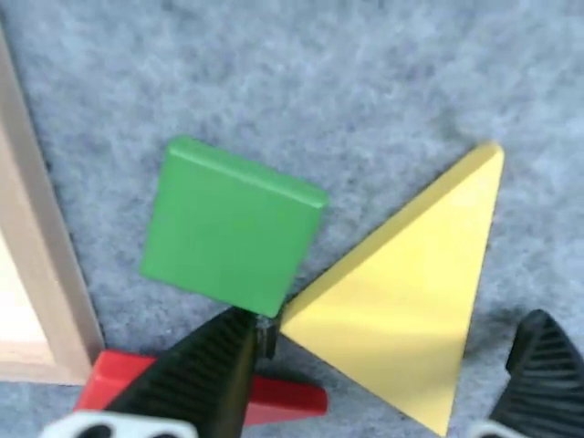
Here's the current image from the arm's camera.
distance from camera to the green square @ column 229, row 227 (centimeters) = 9.0
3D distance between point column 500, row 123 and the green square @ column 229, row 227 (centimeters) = 6.2
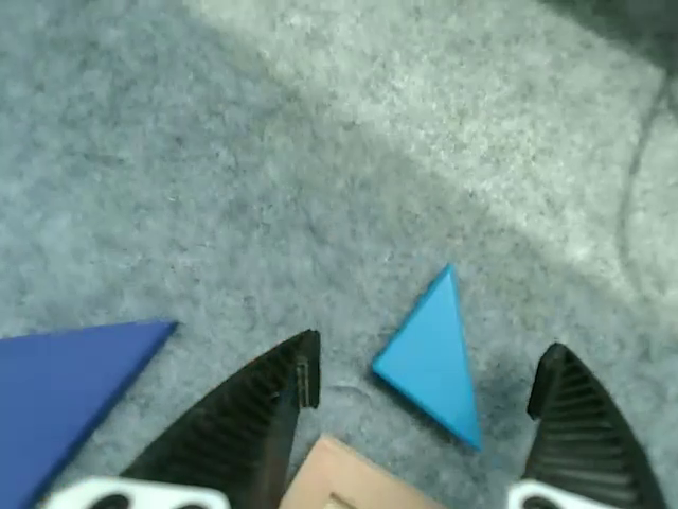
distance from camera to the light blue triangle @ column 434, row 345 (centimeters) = 12.2
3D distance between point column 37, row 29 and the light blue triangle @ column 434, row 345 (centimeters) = 15.3
